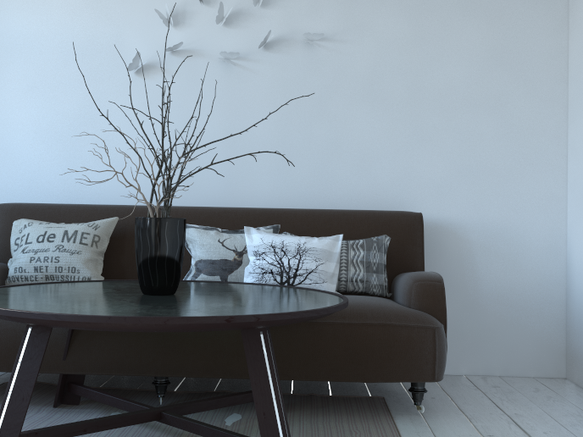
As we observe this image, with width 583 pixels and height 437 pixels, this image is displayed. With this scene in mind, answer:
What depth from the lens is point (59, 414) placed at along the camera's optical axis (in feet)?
9.51

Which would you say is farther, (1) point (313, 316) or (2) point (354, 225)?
(2) point (354, 225)

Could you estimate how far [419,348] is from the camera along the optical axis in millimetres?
2955

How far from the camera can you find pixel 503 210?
154 inches

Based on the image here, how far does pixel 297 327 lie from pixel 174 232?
0.67 m

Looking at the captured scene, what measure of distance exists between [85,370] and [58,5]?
2.05 m

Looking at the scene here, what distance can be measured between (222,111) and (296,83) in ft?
1.36

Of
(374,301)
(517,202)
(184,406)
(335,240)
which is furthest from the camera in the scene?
(517,202)

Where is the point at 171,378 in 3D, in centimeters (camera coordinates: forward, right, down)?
(364, -58, 77)

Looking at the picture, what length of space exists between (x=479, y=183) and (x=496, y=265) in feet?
1.42

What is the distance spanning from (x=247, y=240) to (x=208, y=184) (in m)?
0.63

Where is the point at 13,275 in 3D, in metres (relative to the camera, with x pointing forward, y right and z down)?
(3.43, -1.27, 0.26)

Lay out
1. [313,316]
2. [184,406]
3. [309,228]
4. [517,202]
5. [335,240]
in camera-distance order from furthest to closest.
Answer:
[517,202] → [309,228] → [335,240] → [184,406] → [313,316]

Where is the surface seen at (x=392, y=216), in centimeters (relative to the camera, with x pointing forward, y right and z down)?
(369, 50, -1)

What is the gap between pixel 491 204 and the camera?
12.8 feet

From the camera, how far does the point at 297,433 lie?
273 centimetres

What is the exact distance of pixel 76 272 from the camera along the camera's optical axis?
3.42m

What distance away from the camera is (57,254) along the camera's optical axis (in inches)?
135

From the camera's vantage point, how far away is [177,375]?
2945mm

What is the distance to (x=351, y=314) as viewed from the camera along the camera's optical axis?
298cm

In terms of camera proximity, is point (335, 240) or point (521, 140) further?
point (521, 140)

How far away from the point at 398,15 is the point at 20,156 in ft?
6.98

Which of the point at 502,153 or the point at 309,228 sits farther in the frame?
the point at 502,153
